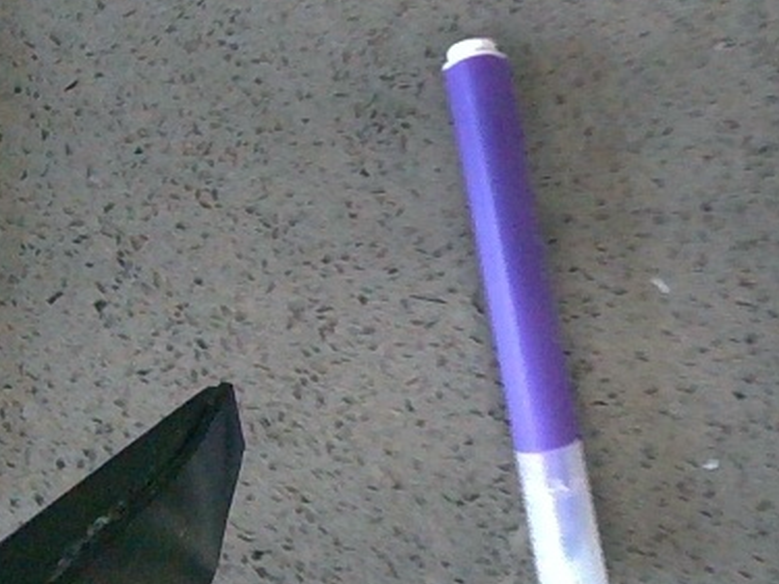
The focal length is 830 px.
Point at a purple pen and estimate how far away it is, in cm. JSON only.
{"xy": [520, 302], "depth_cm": 18.6}
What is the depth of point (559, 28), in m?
0.20
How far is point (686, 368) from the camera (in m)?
0.20
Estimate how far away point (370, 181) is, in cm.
19.9
